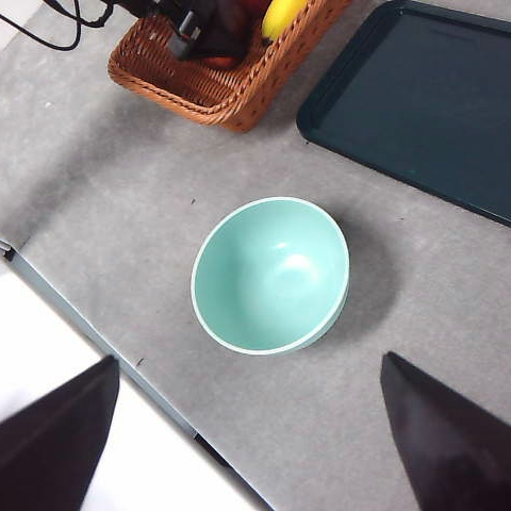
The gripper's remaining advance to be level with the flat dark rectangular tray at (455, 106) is 30.4 cm.
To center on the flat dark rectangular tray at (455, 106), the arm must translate right.
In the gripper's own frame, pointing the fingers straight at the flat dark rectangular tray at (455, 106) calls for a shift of 16.6 cm right and 4.2 cm up.
